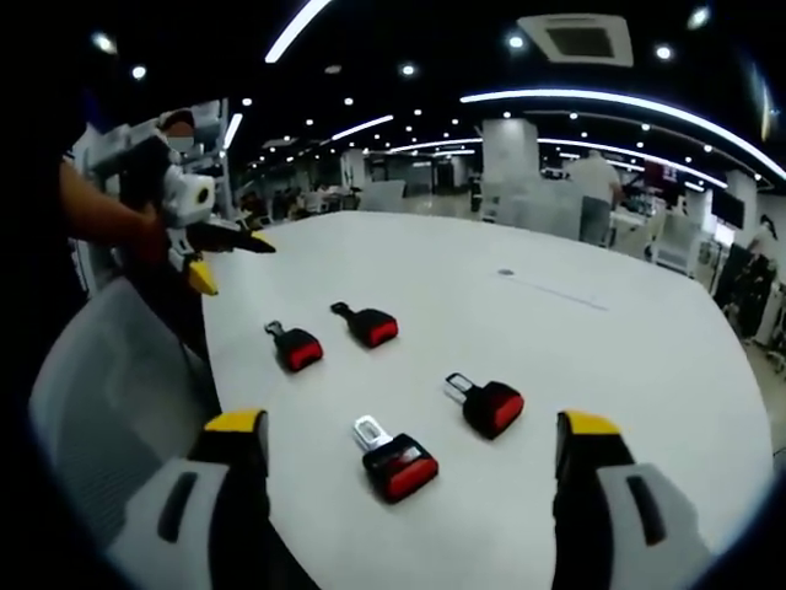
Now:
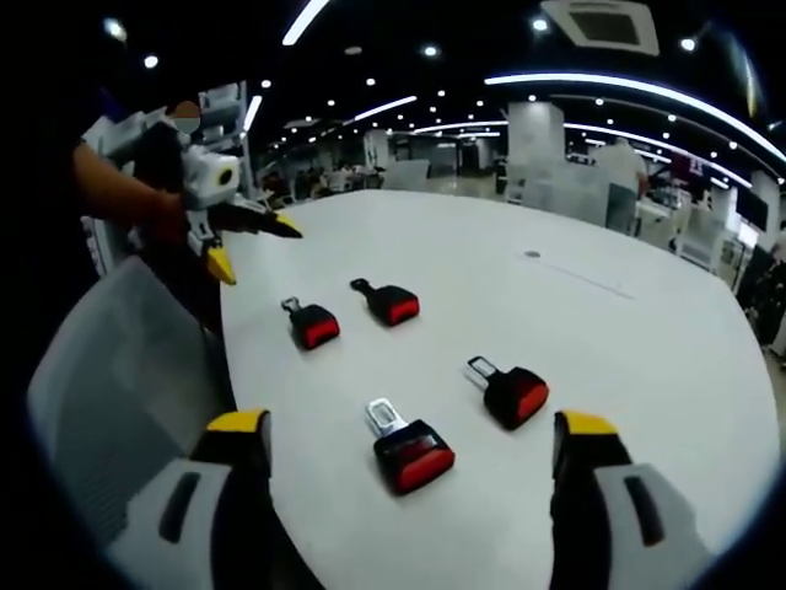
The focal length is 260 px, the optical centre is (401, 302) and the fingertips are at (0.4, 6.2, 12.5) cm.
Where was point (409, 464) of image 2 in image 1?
[397, 474]
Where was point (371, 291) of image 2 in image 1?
[351, 315]
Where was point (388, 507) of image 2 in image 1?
[379, 515]
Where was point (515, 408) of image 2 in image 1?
[492, 419]
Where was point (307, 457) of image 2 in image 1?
[300, 473]
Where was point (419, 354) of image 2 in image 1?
[399, 374]
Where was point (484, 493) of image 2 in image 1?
[469, 498]
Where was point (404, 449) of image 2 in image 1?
[391, 461]
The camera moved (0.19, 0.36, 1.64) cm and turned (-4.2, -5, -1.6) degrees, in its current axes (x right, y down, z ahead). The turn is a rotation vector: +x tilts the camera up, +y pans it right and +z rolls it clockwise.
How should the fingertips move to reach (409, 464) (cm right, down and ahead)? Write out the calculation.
In image 1: (397, 474)
Lens distortion: too large to triangulate
Estimated depth ≈ 15.3 cm
Right of the camera ≈ 0.5 cm
Down from the camera ≈ 11.1 cm
Offset = (right, down, depth) − fingertips = (0.5, 11.1, 15.3) − (0.4, 6.2, 12.5) = (0.1, 4.9, 2.8) cm
Between the fingers? no
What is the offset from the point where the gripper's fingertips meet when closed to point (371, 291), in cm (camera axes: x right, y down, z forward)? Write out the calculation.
In image 1: (351, 315)
Lens distortion: small
Without the rotation = (351, 315) rotated by (4.2, 5, 1.6) degrees = (374, 295)
Parallax in y = 295 − 291 = 4 px, too small to triangulate
Estimated depth ≈ 37.3 cm
Right of the camera = (x − centre x) × depth ÷ focal length = (371 − 401) × 37.3 ÷ 260 = -4.3 cm
Down from the camera = (y − centre y) × depth ÷ focal length = (291 − 302) × 37.3 ÷ 260 = -1.6 cm
Offset = (right, down, depth) − fingertips = (-4.3, -1.6, 37.3) − (0.4, 6.2, 12.5) = (-4.7, -7.8, 24.8) cm
Between the fingers? no
